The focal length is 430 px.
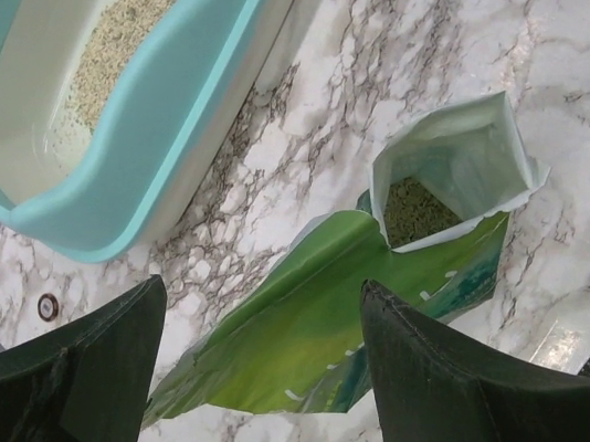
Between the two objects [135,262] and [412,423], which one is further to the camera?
[135,262]

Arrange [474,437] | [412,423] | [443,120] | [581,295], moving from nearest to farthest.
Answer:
[474,437] → [412,423] → [443,120] → [581,295]

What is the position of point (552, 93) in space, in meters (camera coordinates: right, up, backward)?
(0.225, 0.111, -0.386)

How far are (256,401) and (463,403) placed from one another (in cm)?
17.9

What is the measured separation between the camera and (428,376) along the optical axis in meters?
0.084

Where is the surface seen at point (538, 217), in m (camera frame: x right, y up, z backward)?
(0.213, 0.003, -0.383)

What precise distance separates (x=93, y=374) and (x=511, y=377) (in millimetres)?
82

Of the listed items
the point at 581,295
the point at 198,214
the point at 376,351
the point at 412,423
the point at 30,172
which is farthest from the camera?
the point at 30,172

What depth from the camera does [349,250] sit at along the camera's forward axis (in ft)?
0.516

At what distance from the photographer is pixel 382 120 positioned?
1.444ft

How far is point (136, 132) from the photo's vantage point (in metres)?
0.379

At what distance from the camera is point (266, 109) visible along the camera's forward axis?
489 millimetres

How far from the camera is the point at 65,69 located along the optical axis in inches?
23.31

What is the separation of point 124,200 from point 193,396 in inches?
10.81

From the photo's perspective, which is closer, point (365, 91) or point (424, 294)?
point (424, 294)

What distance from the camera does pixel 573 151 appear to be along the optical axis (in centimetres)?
37.7

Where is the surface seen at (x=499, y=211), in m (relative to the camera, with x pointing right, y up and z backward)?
(0.089, 0.004, -0.190)

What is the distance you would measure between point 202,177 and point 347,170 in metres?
0.170

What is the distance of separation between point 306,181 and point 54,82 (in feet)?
1.300

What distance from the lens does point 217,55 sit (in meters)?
0.401

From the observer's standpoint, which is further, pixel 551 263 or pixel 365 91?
pixel 365 91

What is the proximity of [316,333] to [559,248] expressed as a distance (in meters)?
0.281

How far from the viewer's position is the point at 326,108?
1.520 ft
